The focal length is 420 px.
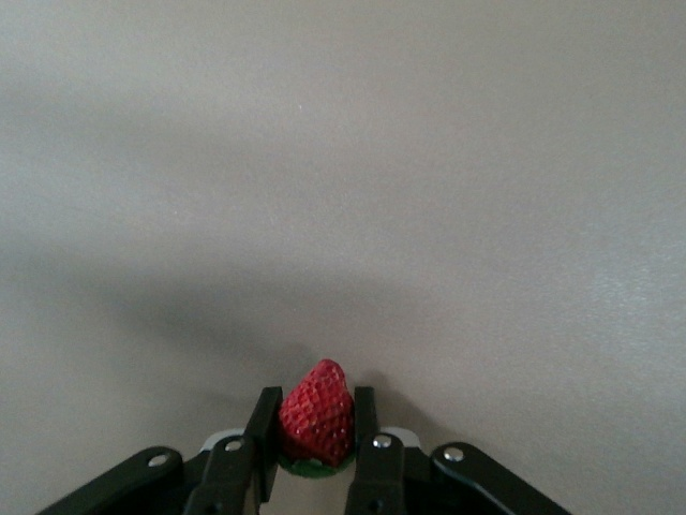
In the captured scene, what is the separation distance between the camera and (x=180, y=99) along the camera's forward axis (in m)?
0.22

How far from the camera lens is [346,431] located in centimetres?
13.8

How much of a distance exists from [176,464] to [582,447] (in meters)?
0.14

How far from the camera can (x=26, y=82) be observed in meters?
0.25

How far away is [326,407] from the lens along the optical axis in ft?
0.46

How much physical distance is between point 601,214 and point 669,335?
49 mm

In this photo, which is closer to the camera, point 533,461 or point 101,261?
point 533,461

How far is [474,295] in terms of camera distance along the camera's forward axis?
0.17m

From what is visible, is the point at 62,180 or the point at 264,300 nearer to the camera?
the point at 264,300

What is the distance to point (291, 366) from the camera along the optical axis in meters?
0.18

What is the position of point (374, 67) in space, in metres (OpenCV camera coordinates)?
(0.013, -0.088, 0.189)

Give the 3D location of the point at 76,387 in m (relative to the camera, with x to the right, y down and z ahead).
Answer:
(-0.139, 0.066, 0.212)

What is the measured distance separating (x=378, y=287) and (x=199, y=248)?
0.297 ft

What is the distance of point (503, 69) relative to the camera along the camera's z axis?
0.17m

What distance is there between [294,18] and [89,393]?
21.4cm

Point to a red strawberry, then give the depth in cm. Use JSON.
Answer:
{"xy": [316, 416], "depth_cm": 13.7}

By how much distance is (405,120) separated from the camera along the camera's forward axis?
0.18 meters
